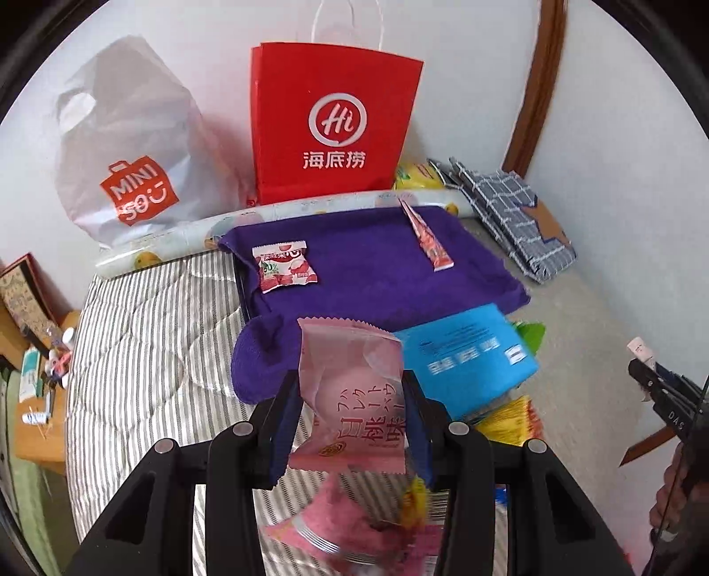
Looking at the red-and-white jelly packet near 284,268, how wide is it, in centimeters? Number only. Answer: 5.6
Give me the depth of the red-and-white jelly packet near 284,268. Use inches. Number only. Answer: 11.6
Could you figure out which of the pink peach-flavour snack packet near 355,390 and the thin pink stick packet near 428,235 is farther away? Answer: thin pink stick packet
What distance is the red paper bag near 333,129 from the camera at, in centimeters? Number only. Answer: 32.2
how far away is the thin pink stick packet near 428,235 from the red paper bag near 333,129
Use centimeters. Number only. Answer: 20.4
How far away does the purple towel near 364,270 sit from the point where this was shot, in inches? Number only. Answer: 13.1
